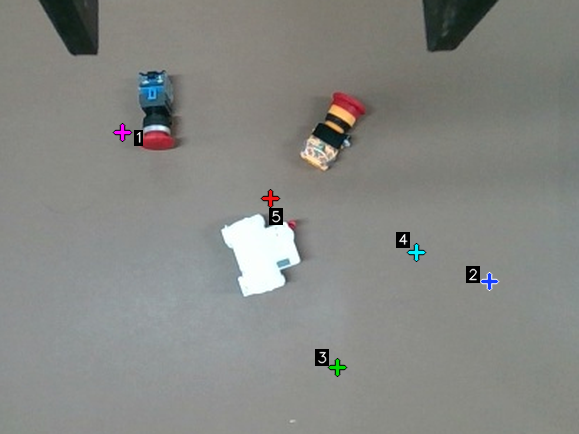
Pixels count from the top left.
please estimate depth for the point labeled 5 0.602 m or so.
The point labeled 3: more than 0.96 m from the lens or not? No
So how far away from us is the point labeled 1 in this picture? Maybe 0.607 m.
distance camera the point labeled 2 About 0.597 m.
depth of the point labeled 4 I'd estimate 0.599 m.
